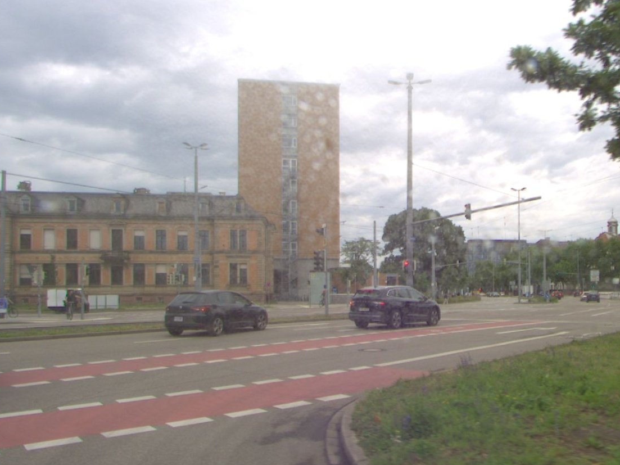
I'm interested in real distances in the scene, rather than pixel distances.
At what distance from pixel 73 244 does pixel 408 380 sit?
7200 cm

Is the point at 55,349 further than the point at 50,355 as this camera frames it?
Yes

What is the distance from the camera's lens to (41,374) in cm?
1045

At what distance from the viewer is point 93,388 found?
9020mm

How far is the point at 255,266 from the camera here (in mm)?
72528

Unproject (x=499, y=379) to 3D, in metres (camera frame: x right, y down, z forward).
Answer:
(2.94, 2.19, 8.13)

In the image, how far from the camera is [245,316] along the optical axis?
63.0ft

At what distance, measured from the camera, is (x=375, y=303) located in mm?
20121

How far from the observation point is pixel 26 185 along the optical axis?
3032 inches

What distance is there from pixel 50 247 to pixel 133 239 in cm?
970

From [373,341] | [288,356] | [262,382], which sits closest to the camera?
[262,382]

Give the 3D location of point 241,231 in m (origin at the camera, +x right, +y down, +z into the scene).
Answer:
(-8.56, 0.05, 73.33)

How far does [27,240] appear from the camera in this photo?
240 ft

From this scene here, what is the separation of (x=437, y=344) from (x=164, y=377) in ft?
25.6

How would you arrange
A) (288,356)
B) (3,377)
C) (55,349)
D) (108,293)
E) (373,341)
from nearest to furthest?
(3,377), (288,356), (55,349), (373,341), (108,293)

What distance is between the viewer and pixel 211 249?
241ft

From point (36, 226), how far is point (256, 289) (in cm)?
2728

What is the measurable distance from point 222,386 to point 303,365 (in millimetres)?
2458

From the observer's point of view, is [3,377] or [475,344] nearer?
[3,377]

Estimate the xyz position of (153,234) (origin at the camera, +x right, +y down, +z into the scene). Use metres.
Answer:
(-19.35, 0.47, 73.61)

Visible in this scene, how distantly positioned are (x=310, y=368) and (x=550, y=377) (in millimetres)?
4542

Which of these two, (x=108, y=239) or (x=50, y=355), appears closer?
(x=50, y=355)

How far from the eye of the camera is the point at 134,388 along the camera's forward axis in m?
8.87
